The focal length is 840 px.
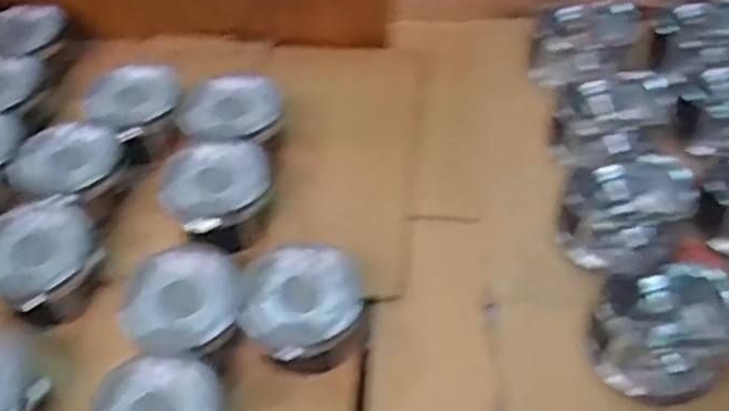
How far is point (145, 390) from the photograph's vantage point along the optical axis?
1.939 feet

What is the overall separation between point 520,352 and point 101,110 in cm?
47.5

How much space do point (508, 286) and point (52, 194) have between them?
398 mm

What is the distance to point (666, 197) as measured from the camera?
0.65 metres

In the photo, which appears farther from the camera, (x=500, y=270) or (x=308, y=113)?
(x=308, y=113)

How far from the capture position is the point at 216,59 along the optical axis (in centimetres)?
93.1

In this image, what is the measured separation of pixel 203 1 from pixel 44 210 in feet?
1.05

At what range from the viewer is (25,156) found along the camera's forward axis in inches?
29.39

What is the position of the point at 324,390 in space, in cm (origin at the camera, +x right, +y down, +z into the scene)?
(-3.1, 14.3, 64.8)

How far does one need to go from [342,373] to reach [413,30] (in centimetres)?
40.2

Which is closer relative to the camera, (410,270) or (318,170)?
(410,270)

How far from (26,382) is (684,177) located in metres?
0.52

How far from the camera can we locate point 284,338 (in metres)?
0.63

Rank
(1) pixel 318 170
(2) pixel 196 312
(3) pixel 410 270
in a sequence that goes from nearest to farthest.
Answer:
(2) pixel 196 312
(3) pixel 410 270
(1) pixel 318 170

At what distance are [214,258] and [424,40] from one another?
1.202 feet

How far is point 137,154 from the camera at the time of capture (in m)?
0.80

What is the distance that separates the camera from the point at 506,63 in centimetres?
84.9

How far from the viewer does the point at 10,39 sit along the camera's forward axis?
0.87 meters

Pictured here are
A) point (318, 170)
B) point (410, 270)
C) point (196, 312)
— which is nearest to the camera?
point (196, 312)

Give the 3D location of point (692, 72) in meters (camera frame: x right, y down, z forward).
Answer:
(0.284, -0.115, 0.733)

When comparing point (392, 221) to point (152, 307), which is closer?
point (152, 307)

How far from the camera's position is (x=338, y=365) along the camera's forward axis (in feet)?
2.17

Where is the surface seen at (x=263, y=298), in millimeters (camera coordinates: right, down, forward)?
(-78, 72, 649)
